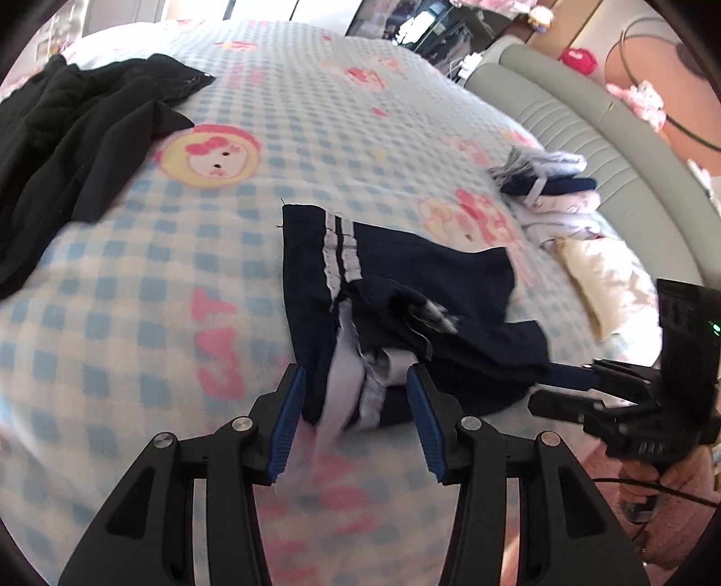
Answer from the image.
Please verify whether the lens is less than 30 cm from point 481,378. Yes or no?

Yes

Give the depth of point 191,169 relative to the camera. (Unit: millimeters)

194 mm

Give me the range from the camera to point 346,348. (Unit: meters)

0.135 m

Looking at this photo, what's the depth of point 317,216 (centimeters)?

17.4 cm

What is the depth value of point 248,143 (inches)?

9.6 in

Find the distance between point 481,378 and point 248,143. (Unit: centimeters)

29.8 cm

